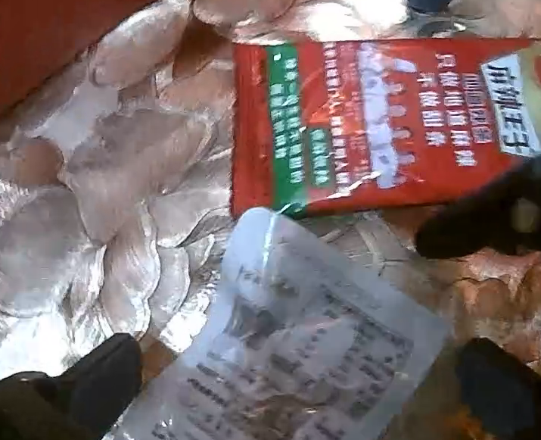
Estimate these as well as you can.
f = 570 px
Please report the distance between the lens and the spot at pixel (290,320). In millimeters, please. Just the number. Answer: 146
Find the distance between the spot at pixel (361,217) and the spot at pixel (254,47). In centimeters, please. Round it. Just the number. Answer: 6
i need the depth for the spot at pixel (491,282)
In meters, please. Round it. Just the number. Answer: 0.15
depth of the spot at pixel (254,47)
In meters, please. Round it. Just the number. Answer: 0.17
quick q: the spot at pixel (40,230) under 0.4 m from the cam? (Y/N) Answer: Y
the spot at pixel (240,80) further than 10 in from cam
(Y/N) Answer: N
